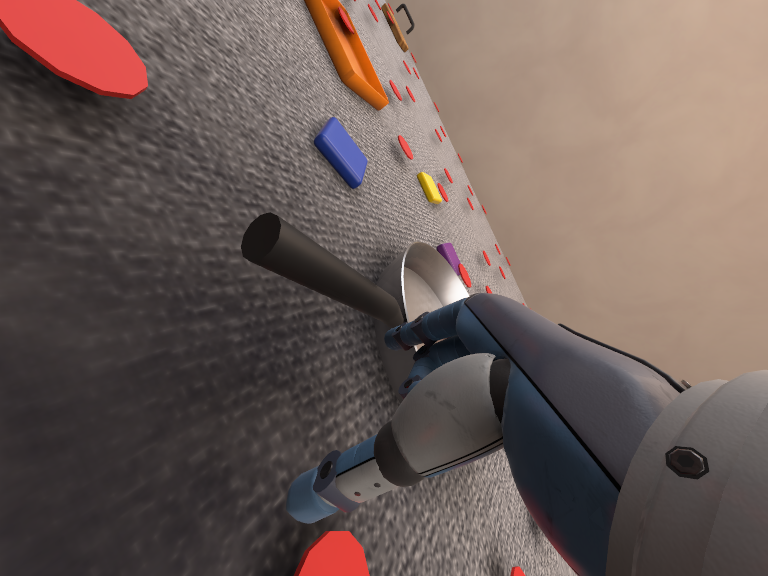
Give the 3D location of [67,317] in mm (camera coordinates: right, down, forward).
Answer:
(-122, 11, 111)

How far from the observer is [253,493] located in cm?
14.0

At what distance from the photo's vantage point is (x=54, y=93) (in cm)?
13.6

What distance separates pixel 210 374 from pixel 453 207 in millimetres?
842

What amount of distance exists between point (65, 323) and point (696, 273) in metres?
2.089

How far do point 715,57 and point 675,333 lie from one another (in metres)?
1.252

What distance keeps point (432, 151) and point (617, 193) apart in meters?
1.157

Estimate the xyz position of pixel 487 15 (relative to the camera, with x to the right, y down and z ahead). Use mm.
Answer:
(564, -1484, 1572)

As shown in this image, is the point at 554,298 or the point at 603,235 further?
the point at 554,298

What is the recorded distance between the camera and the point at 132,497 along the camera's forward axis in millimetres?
107

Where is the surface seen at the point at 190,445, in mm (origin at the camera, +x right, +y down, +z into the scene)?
(-85, 69, 127)

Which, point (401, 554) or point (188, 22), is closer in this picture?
point (401, 554)

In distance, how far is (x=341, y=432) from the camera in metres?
0.198

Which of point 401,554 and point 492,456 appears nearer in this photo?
point 401,554

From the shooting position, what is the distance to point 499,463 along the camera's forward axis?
407mm

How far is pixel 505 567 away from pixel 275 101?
1.783ft

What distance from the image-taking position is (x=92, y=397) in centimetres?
10.8

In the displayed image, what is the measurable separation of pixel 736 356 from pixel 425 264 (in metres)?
1.957

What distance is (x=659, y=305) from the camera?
58.48 inches

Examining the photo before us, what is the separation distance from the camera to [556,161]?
1.560 m

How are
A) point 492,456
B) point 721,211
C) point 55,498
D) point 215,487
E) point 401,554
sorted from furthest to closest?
point 721,211 → point 492,456 → point 401,554 → point 215,487 → point 55,498

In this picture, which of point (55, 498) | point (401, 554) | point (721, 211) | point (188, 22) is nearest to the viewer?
point (55, 498)

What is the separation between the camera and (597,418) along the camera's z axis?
5.2 centimetres
